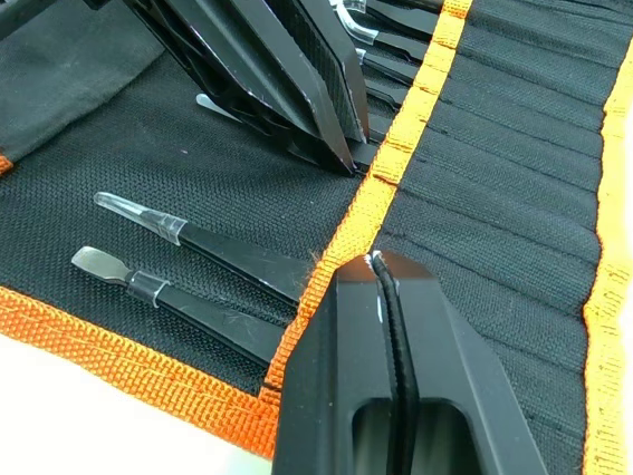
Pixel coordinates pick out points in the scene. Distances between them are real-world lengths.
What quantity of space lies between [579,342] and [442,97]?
8.4 centimetres

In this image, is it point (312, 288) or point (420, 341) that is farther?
point (312, 288)

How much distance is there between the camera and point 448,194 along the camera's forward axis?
119 mm

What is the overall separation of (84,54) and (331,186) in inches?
3.51

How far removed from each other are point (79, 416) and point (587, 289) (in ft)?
0.38

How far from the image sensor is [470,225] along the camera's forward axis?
0.374 feet

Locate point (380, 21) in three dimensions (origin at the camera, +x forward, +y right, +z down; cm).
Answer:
(15.6, 2.3, -7.8)

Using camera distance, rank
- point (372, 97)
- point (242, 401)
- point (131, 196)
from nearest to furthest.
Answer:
point (242, 401) < point (131, 196) < point (372, 97)

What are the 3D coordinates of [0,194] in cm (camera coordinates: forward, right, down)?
(11.2, -8.0, -1.1)

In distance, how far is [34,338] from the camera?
0.10 m

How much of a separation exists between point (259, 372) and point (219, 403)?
1.0 centimetres

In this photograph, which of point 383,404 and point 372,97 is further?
point 372,97

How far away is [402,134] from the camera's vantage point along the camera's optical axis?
0.13 meters

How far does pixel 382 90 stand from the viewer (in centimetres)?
13.7

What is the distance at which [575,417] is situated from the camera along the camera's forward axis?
87 millimetres

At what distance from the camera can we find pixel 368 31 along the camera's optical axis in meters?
0.15

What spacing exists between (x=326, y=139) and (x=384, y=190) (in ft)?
0.07

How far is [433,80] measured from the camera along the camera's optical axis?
14.3 cm

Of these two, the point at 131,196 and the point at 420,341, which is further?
the point at 131,196

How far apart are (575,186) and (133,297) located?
11.8 cm

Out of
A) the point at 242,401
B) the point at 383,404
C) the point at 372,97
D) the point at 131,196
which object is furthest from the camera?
the point at 372,97

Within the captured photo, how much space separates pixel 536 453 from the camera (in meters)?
0.05

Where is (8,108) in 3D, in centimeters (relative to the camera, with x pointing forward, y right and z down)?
(12.6, -8.7, -3.7)
